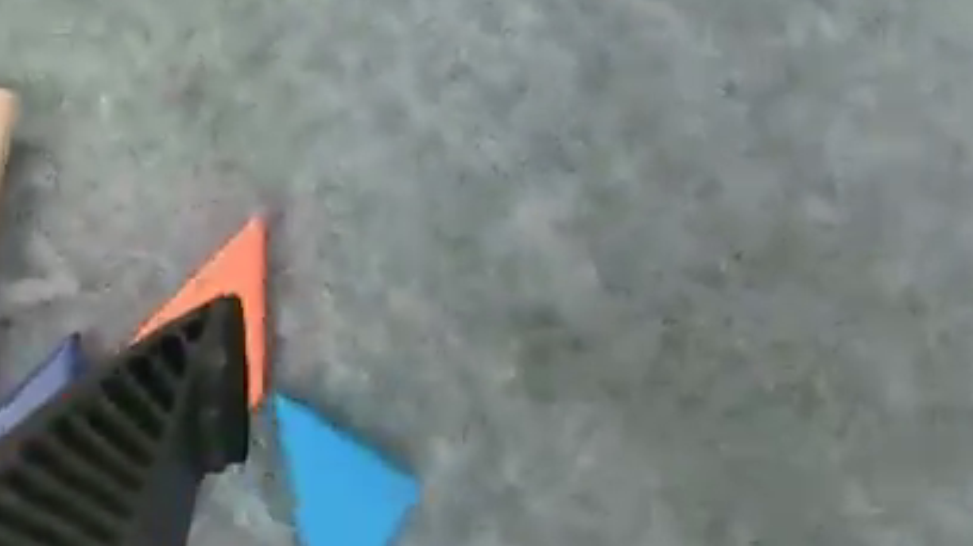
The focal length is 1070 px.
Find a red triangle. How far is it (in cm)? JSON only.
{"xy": [239, 270], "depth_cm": 20.6}
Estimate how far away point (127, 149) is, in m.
0.212
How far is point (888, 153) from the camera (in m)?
0.246
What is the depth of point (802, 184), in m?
0.241
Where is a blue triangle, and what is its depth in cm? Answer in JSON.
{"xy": [354, 499], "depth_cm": 20.7}
